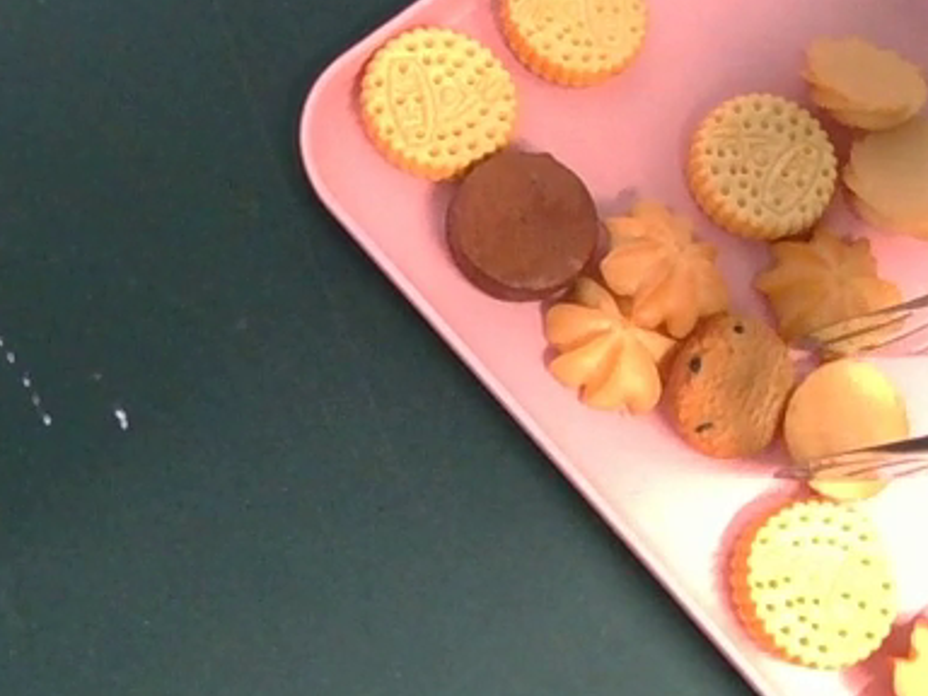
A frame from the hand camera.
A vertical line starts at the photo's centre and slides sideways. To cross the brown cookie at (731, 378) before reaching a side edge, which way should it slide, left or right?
right
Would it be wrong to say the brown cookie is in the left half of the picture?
yes
